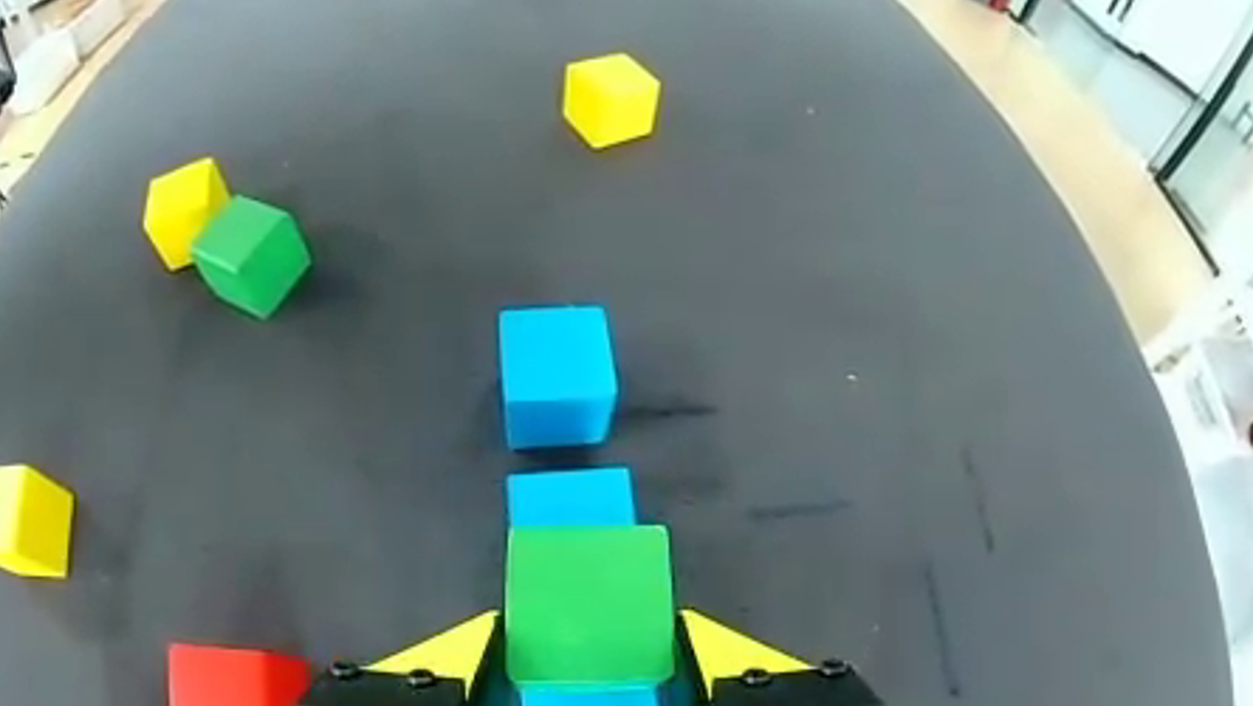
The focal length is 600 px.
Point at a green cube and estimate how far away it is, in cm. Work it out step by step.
Pixel: (588, 591)
Opposite edges: (506, 607), (673, 607)
Apparent size = 673 - 506 = 167 px
Real size ≈ 3.0 cm
Depth = focal length * real size / apparent size = 600 * 3.0 / 167 = 10.8 cm
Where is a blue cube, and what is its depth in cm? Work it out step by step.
Pixel: (557, 374)
Opposite edges: (554, 309), (562, 445)
Apparent size = sqrt((562 - 554)^2 + (445 - 309)^2) = 136 px
Real size ≈ 3.9 cm
Depth = focal length * real size / apparent size = 600 * 3.9 / 136 = 17.2 cm
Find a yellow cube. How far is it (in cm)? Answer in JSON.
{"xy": [608, 100], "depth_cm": 23.0}
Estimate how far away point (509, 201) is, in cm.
22.8
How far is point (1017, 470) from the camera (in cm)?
19.5
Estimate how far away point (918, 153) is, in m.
0.286
